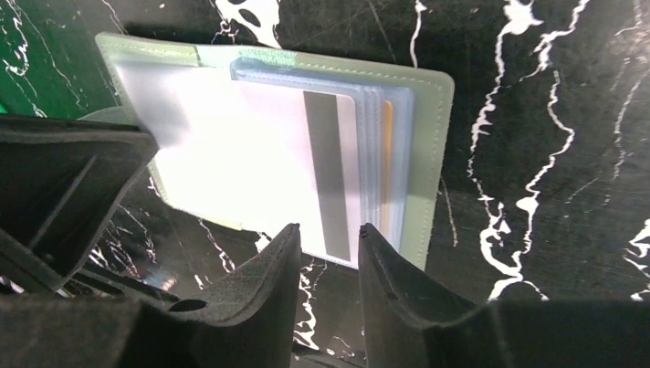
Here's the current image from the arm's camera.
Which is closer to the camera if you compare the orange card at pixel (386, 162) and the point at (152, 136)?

The orange card at pixel (386, 162).

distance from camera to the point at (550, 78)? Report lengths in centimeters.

About 11.8 centimeters.

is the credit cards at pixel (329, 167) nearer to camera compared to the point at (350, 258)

Yes.

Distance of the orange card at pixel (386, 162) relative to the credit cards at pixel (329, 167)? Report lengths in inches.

About 1.0 inches.

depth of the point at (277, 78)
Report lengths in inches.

About 6.1 inches.

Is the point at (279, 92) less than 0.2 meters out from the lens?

Yes.

